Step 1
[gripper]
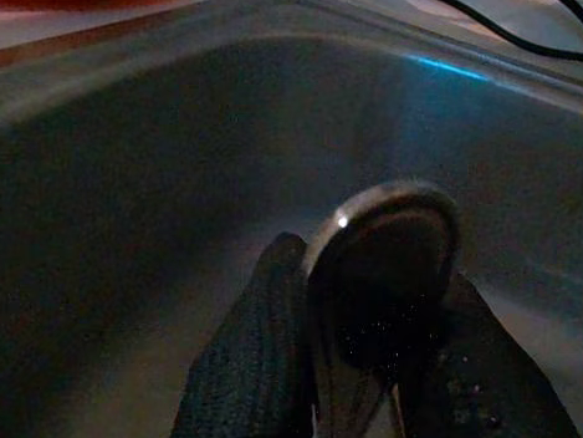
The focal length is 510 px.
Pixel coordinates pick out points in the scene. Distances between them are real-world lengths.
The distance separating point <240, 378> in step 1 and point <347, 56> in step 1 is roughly 11.2 in.
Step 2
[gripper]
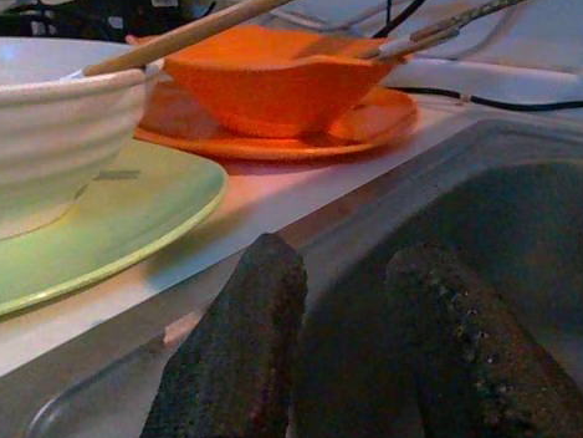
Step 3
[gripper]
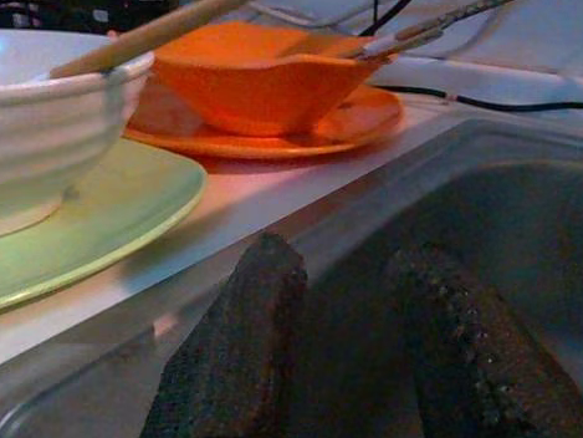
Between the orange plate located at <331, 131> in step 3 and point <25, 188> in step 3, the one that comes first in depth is point <25, 188> in step 3.
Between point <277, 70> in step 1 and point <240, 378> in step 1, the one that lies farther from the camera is point <277, 70> in step 1.
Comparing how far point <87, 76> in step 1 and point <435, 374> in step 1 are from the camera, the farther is point <87, 76> in step 1.
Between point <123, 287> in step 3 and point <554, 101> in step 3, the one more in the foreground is point <123, 287> in step 3.
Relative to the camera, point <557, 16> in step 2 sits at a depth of 15.4 in.
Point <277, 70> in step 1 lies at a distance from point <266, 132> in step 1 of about 1.5 in.
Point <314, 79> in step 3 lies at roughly 11.4 in from the camera.
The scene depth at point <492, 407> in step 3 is 2.4 in.
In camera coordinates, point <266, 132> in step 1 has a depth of 12.1 in.
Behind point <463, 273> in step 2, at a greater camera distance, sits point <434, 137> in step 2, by 11.2 in.
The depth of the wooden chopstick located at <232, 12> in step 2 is 7.0 in.
